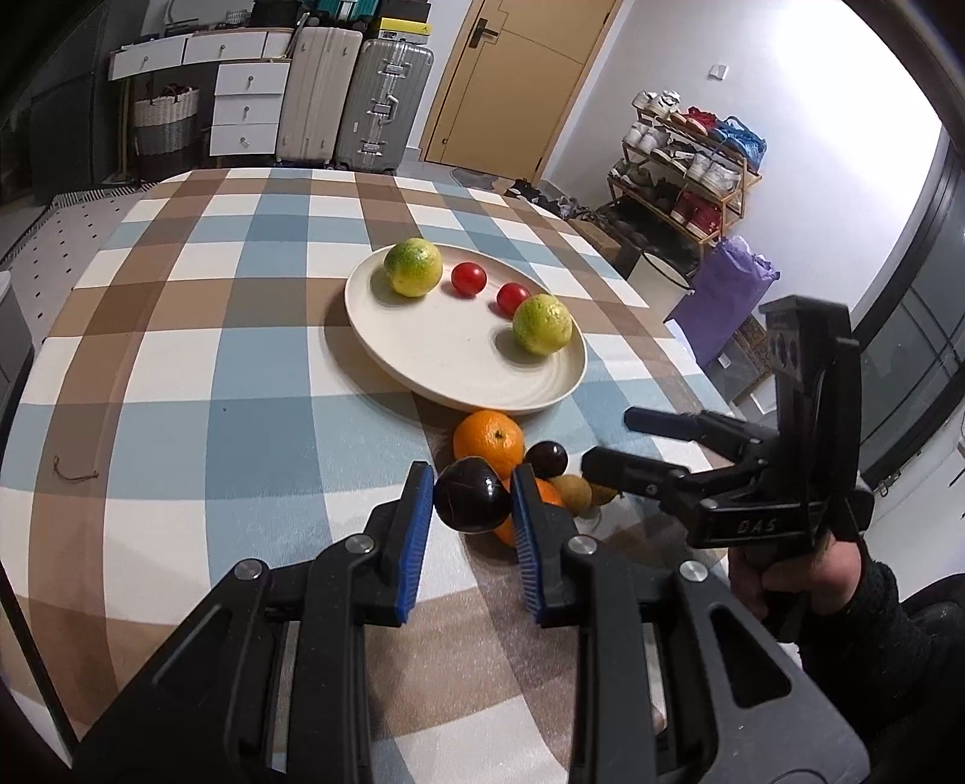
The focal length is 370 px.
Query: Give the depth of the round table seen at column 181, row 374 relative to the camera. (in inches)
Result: 7.2
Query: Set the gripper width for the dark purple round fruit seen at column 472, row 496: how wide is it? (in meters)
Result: 0.024
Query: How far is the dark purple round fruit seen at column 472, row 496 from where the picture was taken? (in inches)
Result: 4.6
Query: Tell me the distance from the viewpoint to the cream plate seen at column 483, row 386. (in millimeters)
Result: 264
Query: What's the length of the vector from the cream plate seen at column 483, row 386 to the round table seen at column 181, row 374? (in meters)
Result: 0.209
